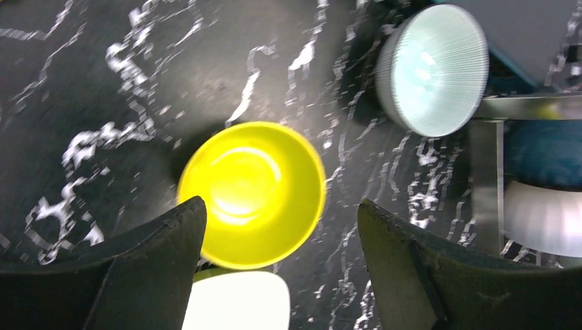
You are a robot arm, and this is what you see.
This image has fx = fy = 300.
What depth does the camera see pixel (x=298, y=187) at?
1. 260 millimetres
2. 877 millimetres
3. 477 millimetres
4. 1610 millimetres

1.

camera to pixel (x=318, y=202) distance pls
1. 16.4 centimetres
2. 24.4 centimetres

2.

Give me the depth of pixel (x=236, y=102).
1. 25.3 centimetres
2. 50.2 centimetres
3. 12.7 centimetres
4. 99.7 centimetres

1.

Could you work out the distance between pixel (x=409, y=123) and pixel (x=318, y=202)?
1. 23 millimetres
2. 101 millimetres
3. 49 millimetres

2.

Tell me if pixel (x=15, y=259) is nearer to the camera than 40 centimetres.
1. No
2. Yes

2.

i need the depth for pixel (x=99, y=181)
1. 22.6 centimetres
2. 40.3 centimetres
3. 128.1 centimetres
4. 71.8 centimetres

1.

